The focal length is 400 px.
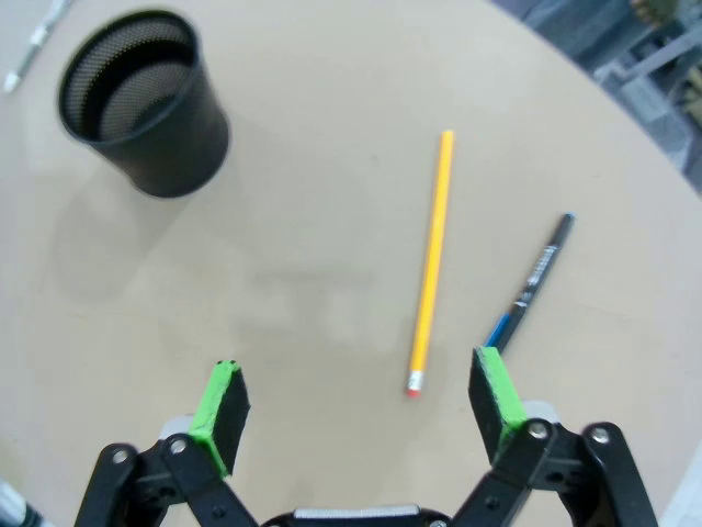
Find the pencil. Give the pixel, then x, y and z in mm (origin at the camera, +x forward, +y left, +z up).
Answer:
[430,265], at (259, -52, 4)

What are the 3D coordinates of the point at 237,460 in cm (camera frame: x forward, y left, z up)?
(23.5, 7.5, -12.4)

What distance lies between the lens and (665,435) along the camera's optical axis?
27.9 centimetres

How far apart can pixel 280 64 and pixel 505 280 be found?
0.224 meters

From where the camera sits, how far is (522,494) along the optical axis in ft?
0.234

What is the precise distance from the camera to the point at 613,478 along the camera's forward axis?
0.067 m

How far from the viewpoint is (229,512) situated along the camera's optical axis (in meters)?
0.071

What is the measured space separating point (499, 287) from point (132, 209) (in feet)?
0.849

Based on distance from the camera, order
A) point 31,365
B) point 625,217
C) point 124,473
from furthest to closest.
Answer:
point 625,217 → point 31,365 → point 124,473

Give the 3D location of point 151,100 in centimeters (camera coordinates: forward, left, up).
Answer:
(23.7, 14.0, 12.0)

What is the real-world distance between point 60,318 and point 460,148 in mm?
311

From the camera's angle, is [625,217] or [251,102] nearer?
[251,102]

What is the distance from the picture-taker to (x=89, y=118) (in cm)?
18.3

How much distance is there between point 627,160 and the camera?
0.294m

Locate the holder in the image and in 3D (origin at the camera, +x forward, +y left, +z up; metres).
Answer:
(146,101), at (0.233, 0.142, 0.118)

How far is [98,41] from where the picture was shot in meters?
0.155

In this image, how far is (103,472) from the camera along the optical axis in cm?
7.5

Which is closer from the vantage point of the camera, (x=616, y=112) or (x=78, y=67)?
(x=78, y=67)

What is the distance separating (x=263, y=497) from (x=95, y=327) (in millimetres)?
162

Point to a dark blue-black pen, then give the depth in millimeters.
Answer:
[534,280], 264 millimeters
